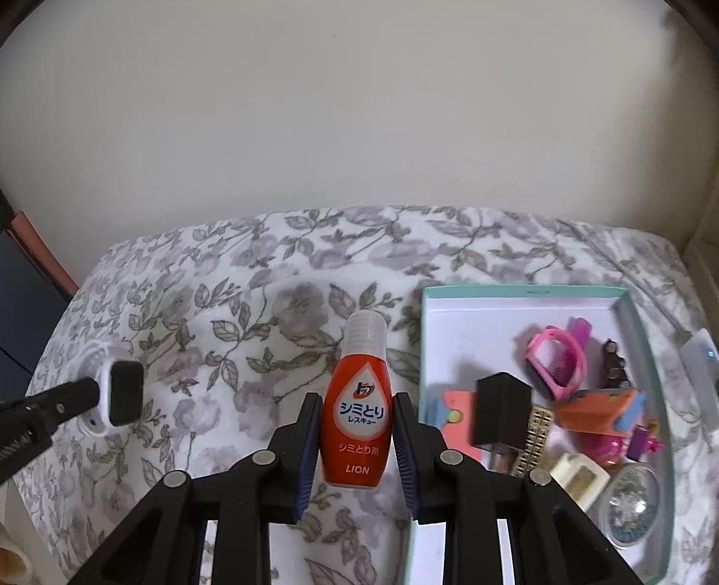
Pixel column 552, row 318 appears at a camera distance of 24.4 centimeters.
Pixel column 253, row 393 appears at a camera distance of 26.0 centimeters.
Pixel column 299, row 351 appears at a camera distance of 28.1 centimeters.
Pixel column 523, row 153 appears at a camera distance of 31.7 centimeters.
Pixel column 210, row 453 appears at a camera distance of 22.3 centimeters.
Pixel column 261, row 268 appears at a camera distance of 37.5 centimeters.
